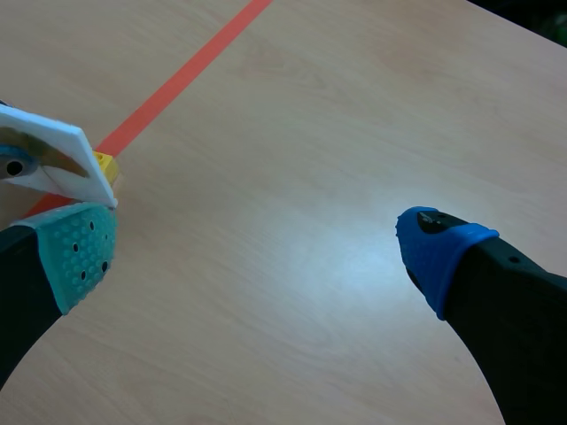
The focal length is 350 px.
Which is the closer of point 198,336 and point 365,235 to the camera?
point 198,336

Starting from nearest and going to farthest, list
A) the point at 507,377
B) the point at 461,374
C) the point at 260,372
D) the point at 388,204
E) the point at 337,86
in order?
the point at 507,377 → the point at 260,372 → the point at 461,374 → the point at 388,204 → the point at 337,86

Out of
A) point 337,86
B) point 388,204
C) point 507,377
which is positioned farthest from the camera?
point 337,86

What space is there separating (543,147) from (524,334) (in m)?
0.44

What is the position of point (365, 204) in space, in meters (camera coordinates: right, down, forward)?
(0.073, -0.006, 0.334)

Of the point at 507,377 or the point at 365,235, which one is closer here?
the point at 507,377

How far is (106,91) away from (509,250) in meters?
0.37

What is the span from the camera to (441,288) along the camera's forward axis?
0.297 feet

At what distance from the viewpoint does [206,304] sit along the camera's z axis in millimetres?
272

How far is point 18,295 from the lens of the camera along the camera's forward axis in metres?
0.07

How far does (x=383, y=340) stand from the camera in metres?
0.28

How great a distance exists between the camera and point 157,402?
0.785 ft

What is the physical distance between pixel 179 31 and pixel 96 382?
1.181 feet

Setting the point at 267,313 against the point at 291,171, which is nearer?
the point at 267,313

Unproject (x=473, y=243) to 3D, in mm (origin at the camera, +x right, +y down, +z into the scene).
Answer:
(43, 8, 80)

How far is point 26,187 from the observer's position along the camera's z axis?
0.29 m

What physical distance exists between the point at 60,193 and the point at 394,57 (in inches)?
15.49

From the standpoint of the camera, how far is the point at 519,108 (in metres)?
0.43

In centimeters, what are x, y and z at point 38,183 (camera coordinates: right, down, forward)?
(-19.2, -2.1, 26.3)

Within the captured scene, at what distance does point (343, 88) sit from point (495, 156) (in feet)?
0.62

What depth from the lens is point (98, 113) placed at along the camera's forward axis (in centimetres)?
33.0

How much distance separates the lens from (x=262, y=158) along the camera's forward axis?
0.34m

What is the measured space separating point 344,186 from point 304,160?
0.153 feet
